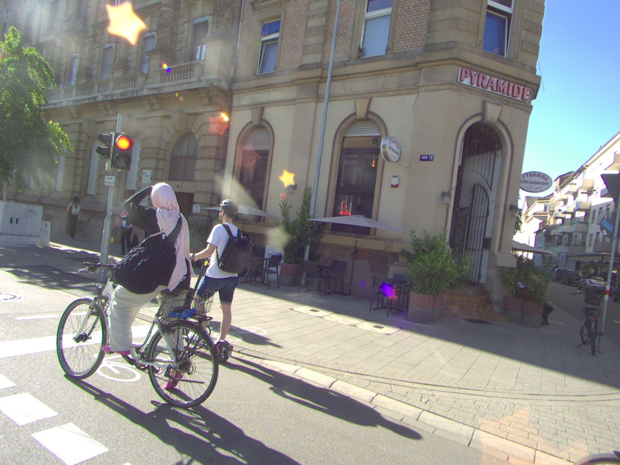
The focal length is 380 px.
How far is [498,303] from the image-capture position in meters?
10.0

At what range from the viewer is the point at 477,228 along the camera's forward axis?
1101 centimetres

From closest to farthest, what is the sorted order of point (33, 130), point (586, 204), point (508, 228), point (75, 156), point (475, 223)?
point (508, 228), point (475, 223), point (33, 130), point (75, 156), point (586, 204)

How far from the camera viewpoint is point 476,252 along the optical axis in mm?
10821

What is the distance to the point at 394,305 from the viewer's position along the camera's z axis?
984cm

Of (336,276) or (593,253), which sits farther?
(593,253)

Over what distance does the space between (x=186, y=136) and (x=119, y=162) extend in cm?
811

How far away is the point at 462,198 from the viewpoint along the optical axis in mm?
11791

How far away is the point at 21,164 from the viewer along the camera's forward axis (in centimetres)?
1368

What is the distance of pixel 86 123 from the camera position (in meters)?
18.9

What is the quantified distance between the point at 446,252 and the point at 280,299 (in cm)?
420

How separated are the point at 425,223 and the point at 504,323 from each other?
314cm

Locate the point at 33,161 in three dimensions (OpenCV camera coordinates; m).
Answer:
(-9.60, -2.37, 13.64)

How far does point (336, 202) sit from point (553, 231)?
65.0 meters

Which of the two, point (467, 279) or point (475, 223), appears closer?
point (467, 279)

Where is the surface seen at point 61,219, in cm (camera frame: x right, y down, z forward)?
(-1274, -61, 2006)

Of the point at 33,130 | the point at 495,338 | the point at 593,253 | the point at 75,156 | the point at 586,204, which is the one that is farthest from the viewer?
the point at 586,204

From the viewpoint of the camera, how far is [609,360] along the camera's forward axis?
729 cm

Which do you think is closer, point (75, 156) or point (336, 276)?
point (336, 276)

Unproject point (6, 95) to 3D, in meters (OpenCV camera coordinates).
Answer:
(-10.73, -4.66, 14.02)

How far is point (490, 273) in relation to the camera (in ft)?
33.7

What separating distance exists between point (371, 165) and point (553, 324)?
7108mm

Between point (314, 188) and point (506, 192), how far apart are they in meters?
5.30
